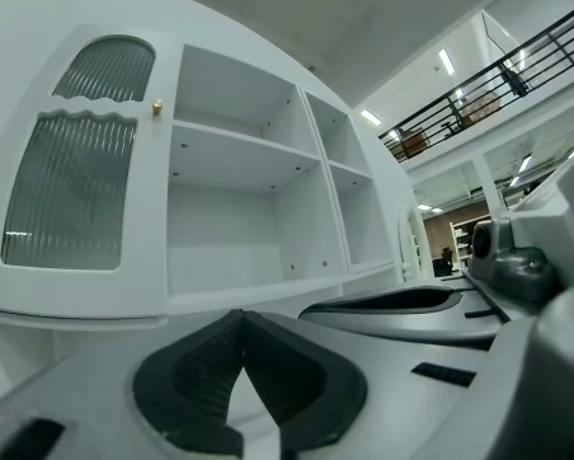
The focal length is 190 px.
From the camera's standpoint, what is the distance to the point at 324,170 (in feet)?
1.69

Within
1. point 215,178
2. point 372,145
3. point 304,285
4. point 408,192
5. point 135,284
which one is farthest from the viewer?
point 408,192

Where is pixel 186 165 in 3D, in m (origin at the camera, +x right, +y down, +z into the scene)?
(-0.240, -0.157, 0.406)

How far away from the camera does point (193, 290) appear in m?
0.45

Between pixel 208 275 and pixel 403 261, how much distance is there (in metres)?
1.36

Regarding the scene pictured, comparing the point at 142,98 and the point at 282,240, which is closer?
the point at 142,98

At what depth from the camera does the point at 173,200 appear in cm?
46.0

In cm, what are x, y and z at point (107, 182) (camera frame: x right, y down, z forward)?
(-24.5, -6.5, 18.7)

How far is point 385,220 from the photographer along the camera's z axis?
2.203 ft

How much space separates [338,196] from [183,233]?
0.61 m

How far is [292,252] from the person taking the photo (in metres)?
0.61

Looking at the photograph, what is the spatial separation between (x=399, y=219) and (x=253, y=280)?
1.35 m

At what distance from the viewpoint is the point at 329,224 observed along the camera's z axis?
504 mm

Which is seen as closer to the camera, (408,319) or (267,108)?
(408,319)

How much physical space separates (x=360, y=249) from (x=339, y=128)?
0.51 metres

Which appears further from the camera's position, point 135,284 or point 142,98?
point 142,98

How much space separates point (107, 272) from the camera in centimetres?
16.9

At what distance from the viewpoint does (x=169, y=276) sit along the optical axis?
41.7 cm

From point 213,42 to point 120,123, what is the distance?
102.9cm

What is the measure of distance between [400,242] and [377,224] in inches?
34.47

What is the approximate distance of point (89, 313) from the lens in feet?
0.47

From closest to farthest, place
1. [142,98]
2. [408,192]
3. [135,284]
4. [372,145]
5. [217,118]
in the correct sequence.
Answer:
1. [135,284]
2. [142,98]
3. [217,118]
4. [372,145]
5. [408,192]

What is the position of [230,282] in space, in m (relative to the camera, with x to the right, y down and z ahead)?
(-0.155, 0.152, 0.519)
